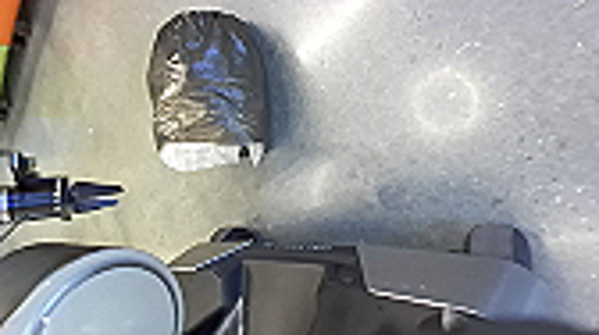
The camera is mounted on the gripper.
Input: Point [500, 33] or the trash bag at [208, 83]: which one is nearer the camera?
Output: Point [500, 33] is nearer.
